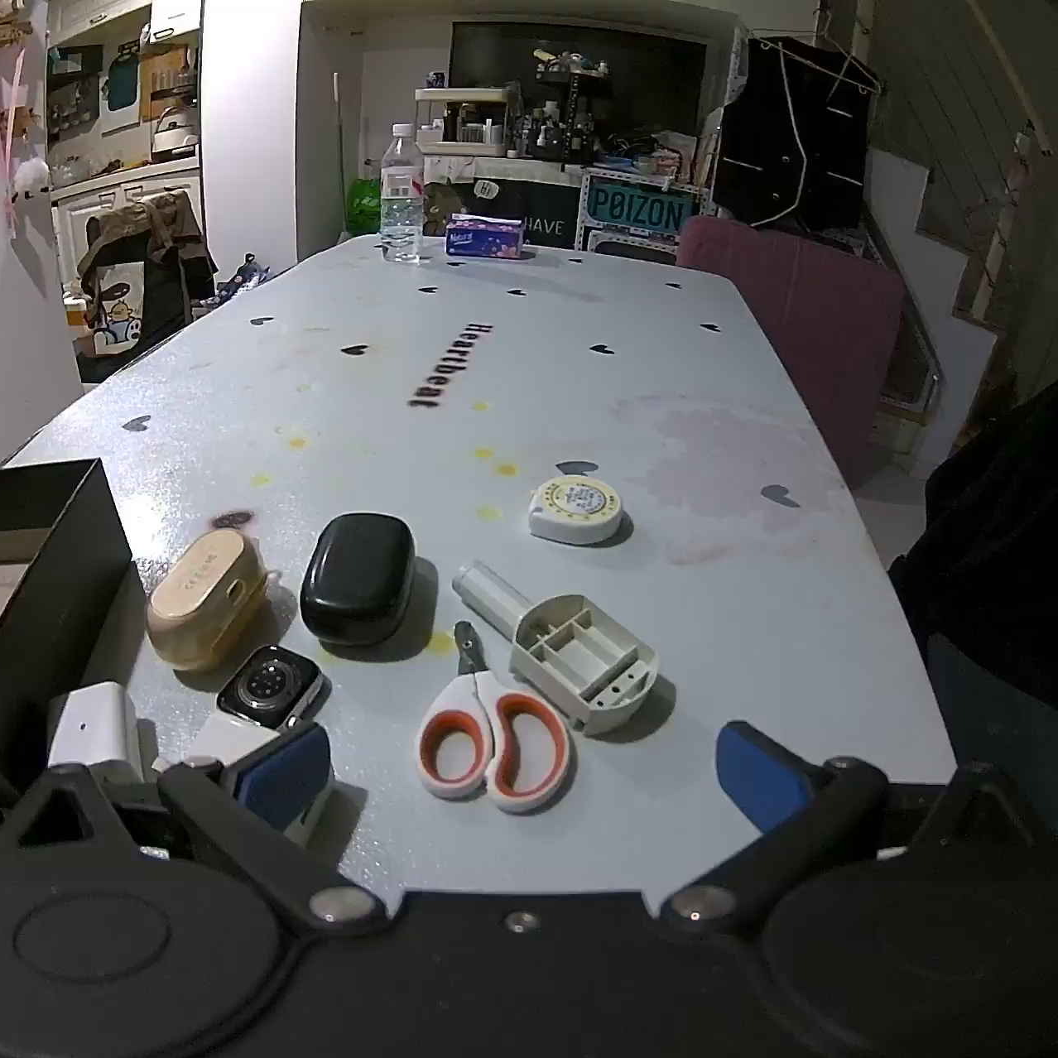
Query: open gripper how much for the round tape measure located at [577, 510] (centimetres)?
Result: ~5.3 centimetres.
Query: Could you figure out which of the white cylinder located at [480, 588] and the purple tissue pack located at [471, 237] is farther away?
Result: The purple tissue pack.
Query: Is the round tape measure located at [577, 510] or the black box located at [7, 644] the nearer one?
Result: The black box.
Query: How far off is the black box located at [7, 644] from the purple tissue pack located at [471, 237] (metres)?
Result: ~0.891 metres.
